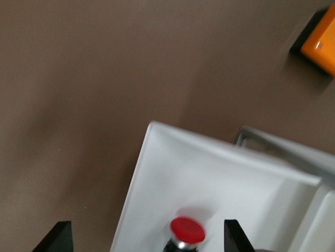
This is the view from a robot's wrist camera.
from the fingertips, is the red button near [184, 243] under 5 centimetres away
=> No.
